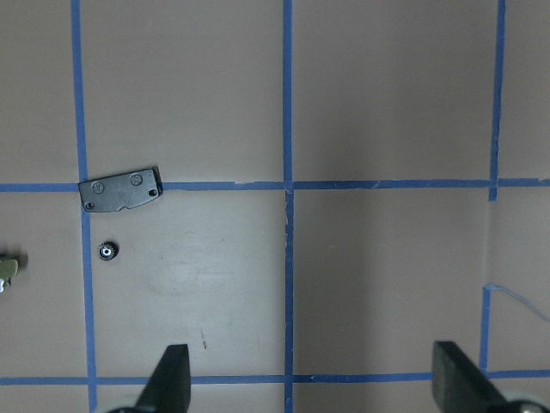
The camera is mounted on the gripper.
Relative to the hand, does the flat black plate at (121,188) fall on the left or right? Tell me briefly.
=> Left, as far as I can tell.
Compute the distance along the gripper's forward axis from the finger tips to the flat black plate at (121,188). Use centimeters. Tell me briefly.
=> 30.2 cm ahead.
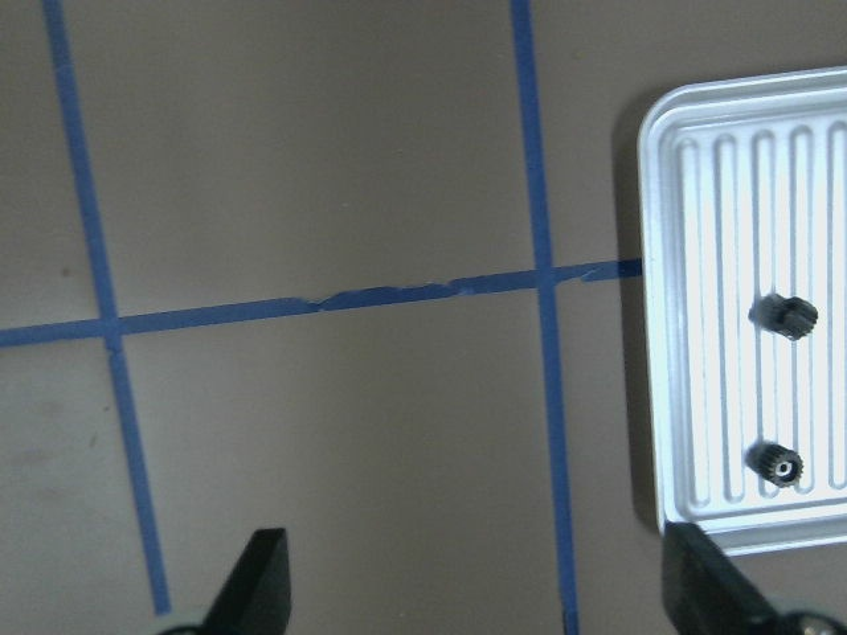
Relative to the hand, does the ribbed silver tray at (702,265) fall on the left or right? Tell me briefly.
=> Right, as far as I can tell.
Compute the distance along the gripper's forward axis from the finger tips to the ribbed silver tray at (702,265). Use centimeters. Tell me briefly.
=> 18.4 cm ahead.
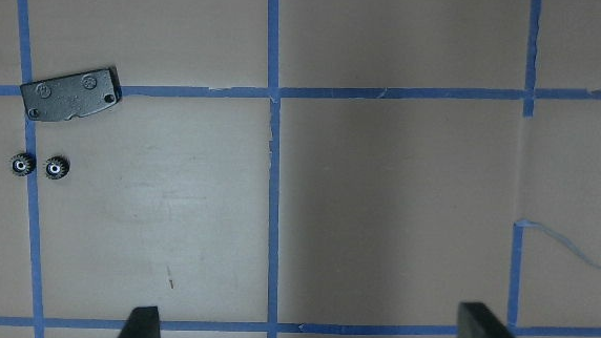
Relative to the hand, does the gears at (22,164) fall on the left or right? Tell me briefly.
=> Left, as far as I can tell.
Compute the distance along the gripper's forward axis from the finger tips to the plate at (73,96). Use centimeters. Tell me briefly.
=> 31.1 cm ahead.
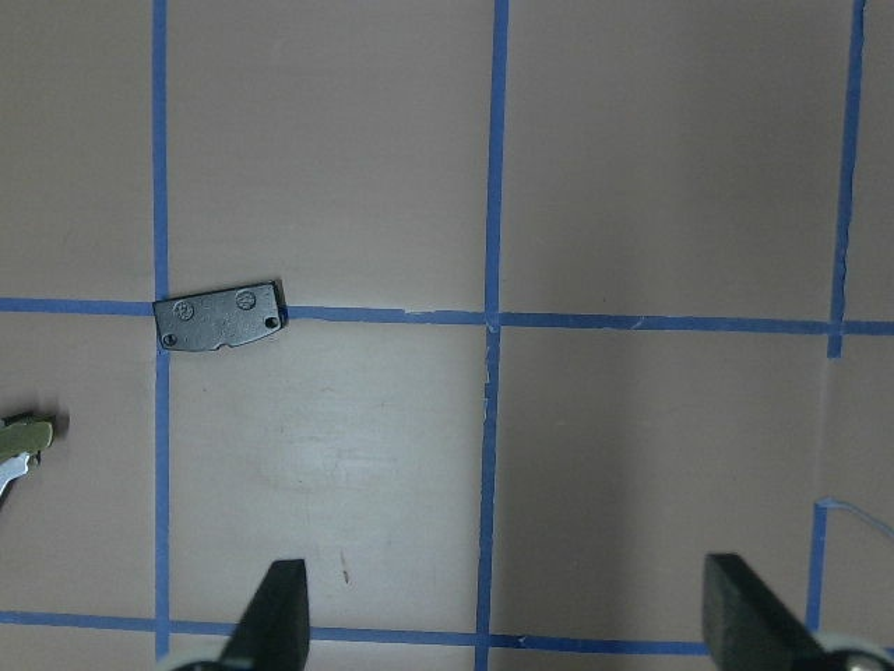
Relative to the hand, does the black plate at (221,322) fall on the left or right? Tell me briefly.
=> Left, as far as I can tell.
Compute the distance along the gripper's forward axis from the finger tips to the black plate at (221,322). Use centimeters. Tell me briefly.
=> 30.3 cm ahead.
